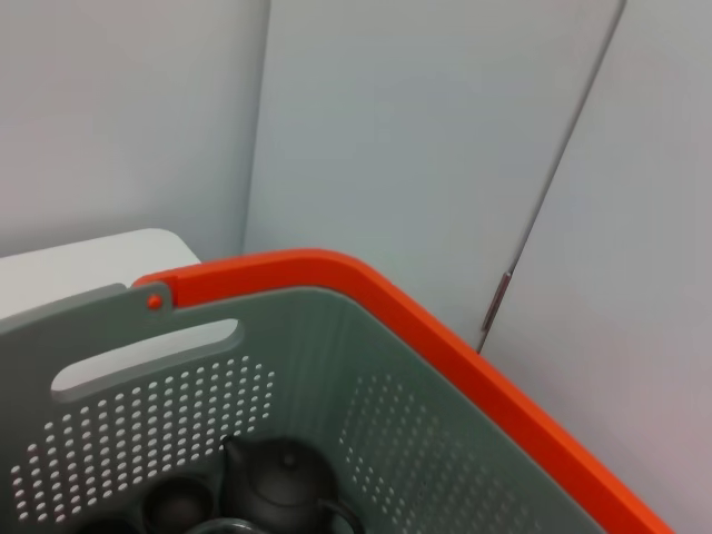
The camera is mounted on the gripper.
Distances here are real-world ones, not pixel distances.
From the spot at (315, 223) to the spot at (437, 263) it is 7.3 inches.
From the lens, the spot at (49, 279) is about 25.2 inches away.
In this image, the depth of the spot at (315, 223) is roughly 26.0 inches.
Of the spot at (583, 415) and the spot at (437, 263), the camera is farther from the spot at (437, 263).
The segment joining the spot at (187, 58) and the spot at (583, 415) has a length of 18.8 inches.
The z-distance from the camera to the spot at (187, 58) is 25.4 inches.
